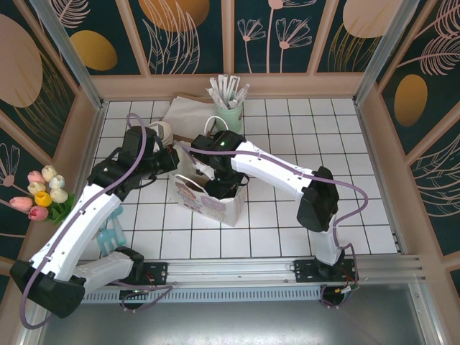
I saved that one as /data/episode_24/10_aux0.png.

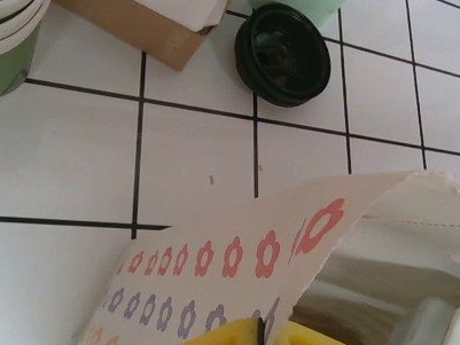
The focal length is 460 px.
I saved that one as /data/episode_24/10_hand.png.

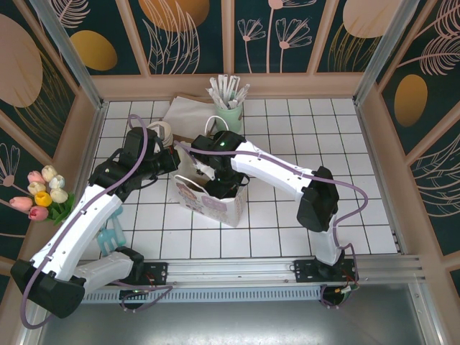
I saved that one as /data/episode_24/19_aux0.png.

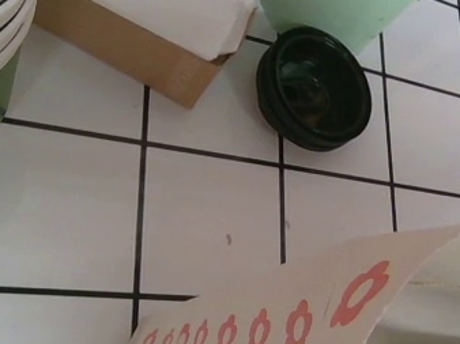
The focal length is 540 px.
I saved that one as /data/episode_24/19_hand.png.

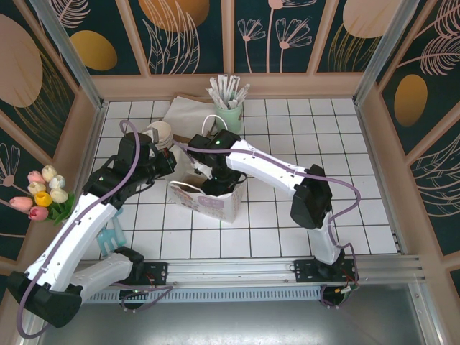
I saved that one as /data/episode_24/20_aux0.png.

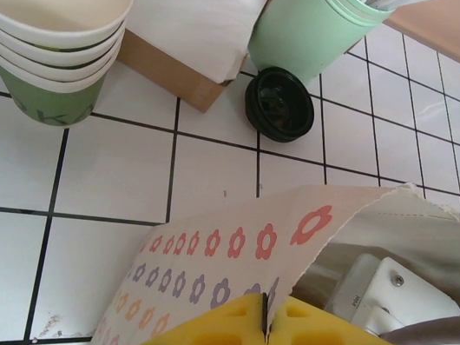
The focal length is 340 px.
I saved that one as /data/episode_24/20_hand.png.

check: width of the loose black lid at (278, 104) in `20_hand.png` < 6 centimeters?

No.

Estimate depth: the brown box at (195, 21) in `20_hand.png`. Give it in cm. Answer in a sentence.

Its depth is about 36.0 centimeters.

